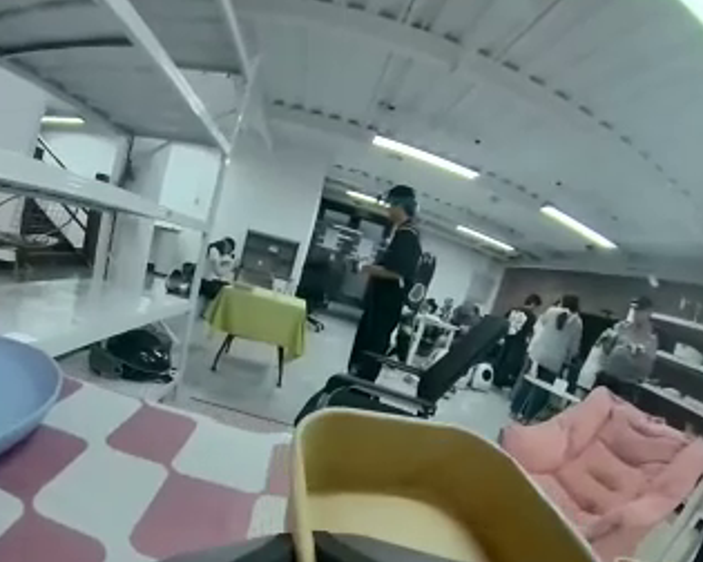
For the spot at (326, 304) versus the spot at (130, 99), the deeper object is the spot at (326, 304).
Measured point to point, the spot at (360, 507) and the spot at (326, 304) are five hundred fifty-nine centimetres apart.
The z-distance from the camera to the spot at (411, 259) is two hundred sixty-two centimetres.
